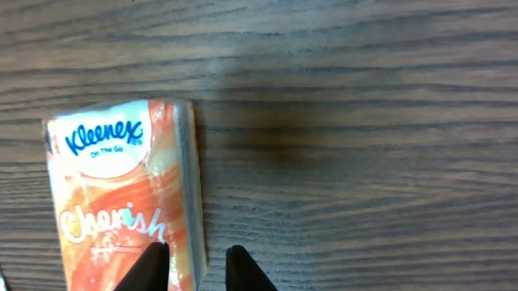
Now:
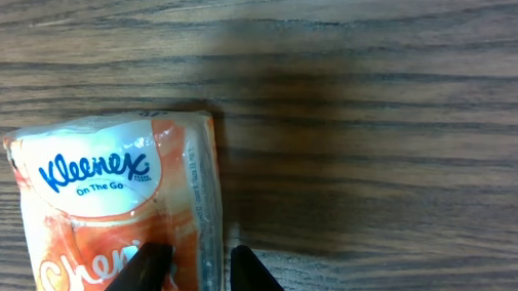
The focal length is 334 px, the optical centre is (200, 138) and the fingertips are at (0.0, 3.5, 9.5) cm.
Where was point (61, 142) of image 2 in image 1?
[83, 117]
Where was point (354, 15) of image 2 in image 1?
[287, 28]
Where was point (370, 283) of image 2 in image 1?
[315, 225]
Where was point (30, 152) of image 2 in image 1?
[60, 126]
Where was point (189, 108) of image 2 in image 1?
[175, 96]
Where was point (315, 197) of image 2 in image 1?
[270, 159]
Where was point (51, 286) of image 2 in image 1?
[68, 231]
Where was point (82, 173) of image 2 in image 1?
[96, 138]
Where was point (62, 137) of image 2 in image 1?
[83, 113]
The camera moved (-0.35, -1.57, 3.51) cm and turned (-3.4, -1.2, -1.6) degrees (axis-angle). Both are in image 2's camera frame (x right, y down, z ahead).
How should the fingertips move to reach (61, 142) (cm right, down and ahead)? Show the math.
Match in image 1: (83, 117)
Lens distortion: small
Without the rotation = (83, 117) rotated by (3.4, 1.2, 1.6) degrees = (91, 94)
Shift in y = 94 - 142 = -48 px
Pixels from centre = 94 - 138 = -44 px
Depth = (focal length * move down - pixels from centre * move ahead) / shift = (334 * (-1.57) - (-44) * 3.51) / (-48) = (-524.38 - (-154.44)) / (-48) = -369.94 / (-48) = 7.7 cm
Right of the camera = (x - centre x) * depth / focal length = (61 - 200) * 7.7 / 334 = -3.2 cm
Down from the camera = (y - centre y) * depth / focal length = (142 - 138) * 7.7 / 334 = 0.1 cm
From the fingertips = (right, down, depth) - fingertips = (-3.2, 0.1, 7.7) - (0.0, 3.5, 9.5) = (-3.2, -3.4, -1.8) cm
Would closing now pinch that exact spot? no
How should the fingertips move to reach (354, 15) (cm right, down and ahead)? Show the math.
Match in image 1: (287, 28)
Lens distortion: small
Without the rotation = (287, 28) rotated by (3.4, 1.2, 1.6) degrees = (300, 8)
Shift in x = 300 - 354 = -54 px
Pixels from centre = 300 - 200 = 100 px
Depth = (focal length * move right - pixels from centre * move ahead) / shift = (334 * (-0.35) - 100 * 3.51) / (-54) = (-116.9 - 351) / (-54) = -467.9 / (-54) = 8.7 cm
Right of the camera = (x - centre x) * depth / focal length = (354 - 200) * 8.7 / 334 = 4.0 cm
Down from the camera = (y - centre y) * depth / focal length = (15 - 138) * 8.7 / 334 = -3.2 cm
From the fingertips = (right, down, depth) - fingertips = (4.0, -3.2, 8.7) - (0.0, 3.5, 9.5) = (4.0, -6.7, -0.8) cm
Would closing now pinch that exact spot? no
